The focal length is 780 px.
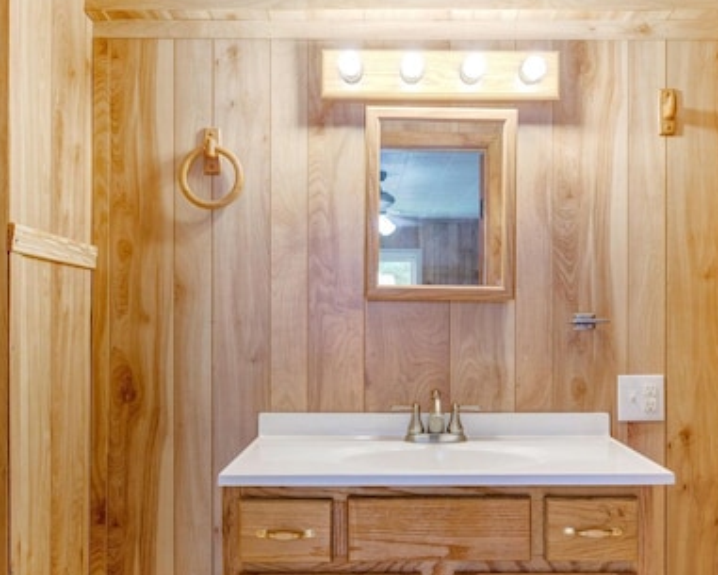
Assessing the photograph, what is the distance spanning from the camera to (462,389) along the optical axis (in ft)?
6.78

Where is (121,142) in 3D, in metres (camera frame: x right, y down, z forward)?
(-0.63, -0.38, 2.17)

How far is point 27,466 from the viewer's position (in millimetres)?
1726

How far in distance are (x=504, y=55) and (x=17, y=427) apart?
1486 mm

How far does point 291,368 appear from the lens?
210cm

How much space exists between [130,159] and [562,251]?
1.18 m

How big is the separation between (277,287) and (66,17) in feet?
2.76

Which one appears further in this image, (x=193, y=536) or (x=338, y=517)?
(x=193, y=536)

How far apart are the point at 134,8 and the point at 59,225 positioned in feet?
2.02

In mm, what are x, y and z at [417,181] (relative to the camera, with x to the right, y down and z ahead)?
(157, -277, 2093)

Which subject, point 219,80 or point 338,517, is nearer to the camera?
point 338,517

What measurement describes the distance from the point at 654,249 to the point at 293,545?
1214 mm

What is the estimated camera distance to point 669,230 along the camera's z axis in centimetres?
206

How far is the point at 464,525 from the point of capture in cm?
159

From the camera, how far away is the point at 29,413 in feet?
5.73

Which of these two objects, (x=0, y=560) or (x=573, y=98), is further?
(x=573, y=98)

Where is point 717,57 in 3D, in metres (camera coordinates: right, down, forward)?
(0.96, -0.61, 2.09)

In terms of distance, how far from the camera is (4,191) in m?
1.68

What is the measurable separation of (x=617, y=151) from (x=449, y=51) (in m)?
0.52

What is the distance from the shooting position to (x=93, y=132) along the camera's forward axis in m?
2.16

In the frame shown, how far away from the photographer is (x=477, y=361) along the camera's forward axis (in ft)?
6.80
